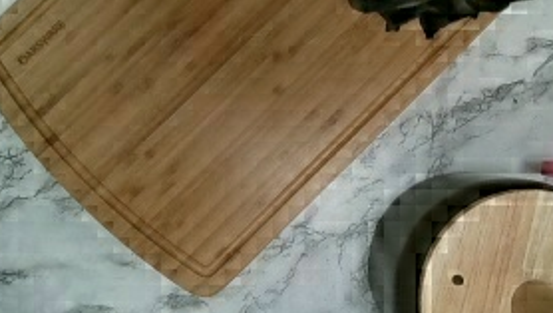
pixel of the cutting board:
column 201, row 90
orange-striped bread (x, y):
No orange-striped bread visible
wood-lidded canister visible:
Yes
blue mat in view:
No
